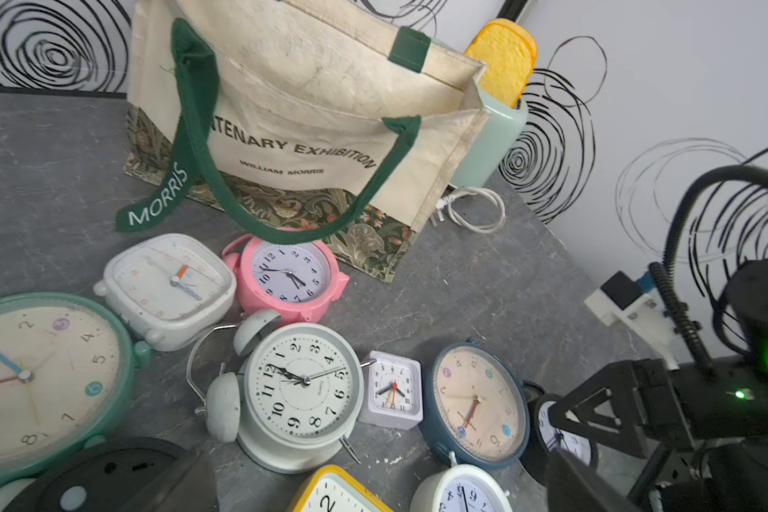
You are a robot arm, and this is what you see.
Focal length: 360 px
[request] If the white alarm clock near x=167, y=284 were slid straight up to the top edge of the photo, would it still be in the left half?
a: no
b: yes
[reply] b: yes
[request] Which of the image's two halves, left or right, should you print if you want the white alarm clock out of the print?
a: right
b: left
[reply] a: right
